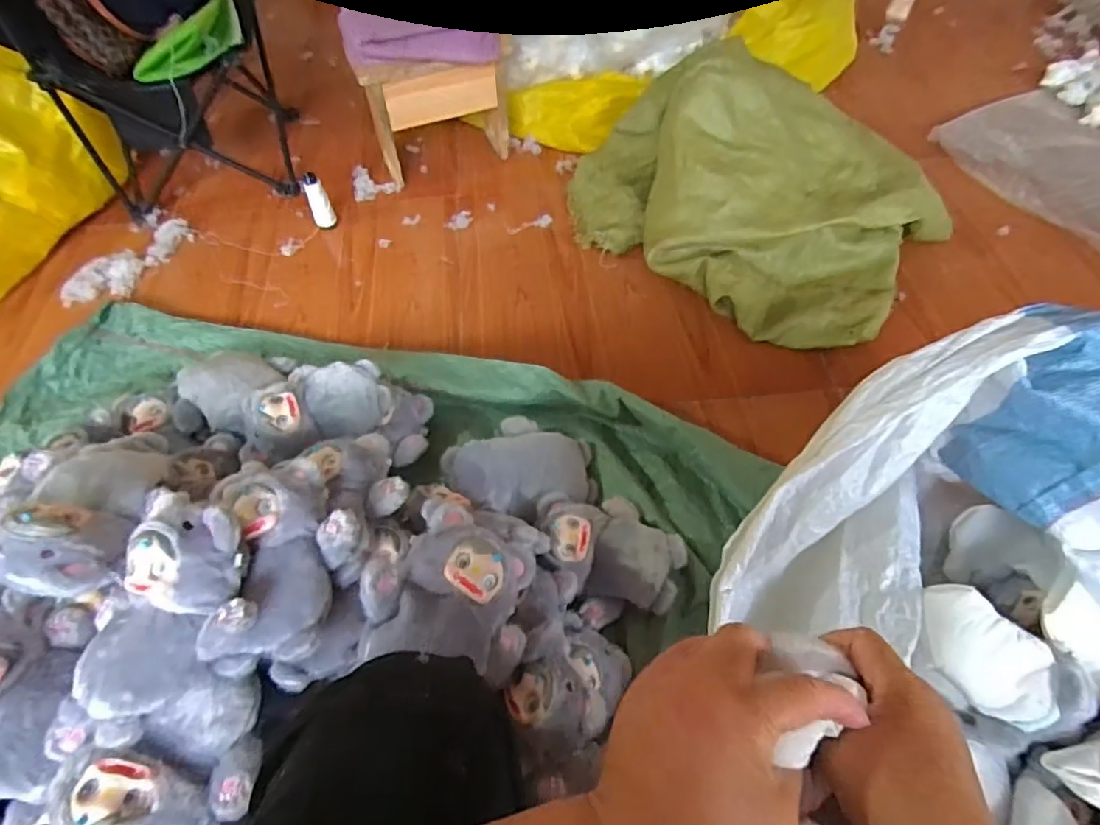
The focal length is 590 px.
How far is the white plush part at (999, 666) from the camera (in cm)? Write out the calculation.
Edges: (922, 609), (1059, 714)
Physical size ≈ 17.6 cm
Size in the image = √((1059 − 922)² + (714 − 609)²) = 173 px
Depth = focal length × physical size / size in the image = 590 × 17.6 / 173 = 60.0 cm
